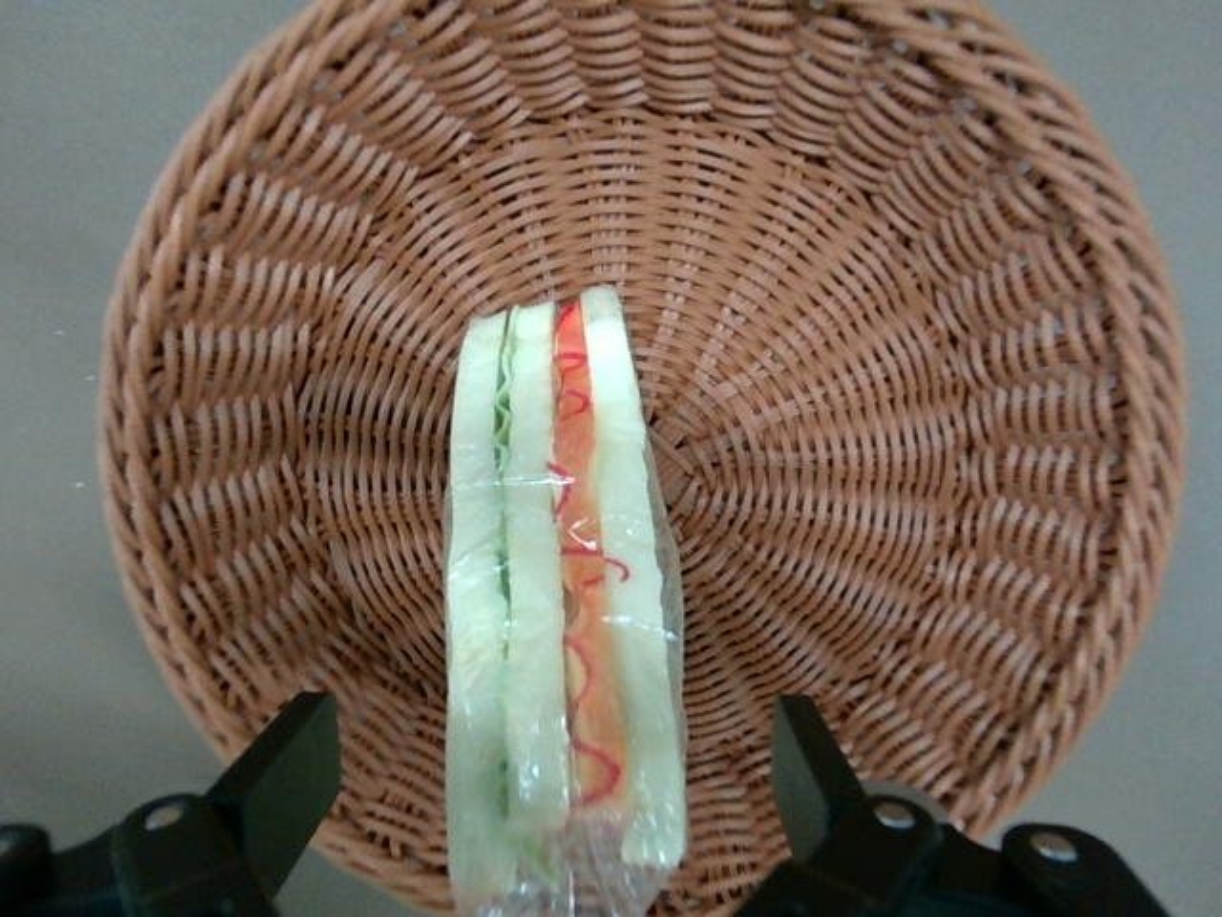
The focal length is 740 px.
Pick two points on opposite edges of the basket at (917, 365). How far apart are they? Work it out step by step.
Physical size ≈ 29.0 cm
Edges: (102, 458), (1182, 458)
Size in the image = 1182 - 102 = 1080 px
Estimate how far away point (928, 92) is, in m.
0.185
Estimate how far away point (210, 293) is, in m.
0.203
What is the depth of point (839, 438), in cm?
23.4
